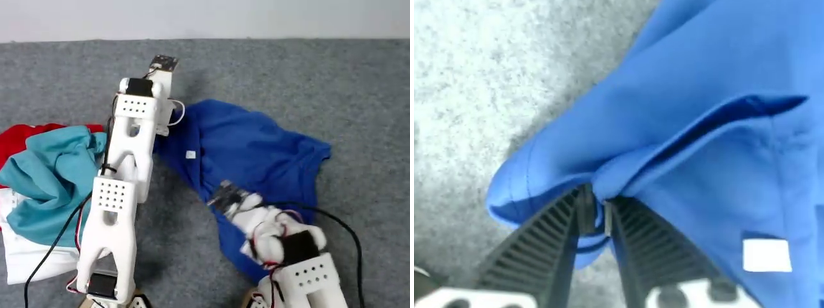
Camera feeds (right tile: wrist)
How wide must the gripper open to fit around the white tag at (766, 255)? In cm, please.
2.0 centimeters

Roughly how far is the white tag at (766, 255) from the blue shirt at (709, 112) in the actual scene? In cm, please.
7.0 centimeters

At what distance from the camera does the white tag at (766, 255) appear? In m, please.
0.142 meters

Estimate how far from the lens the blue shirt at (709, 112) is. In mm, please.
124 millimeters

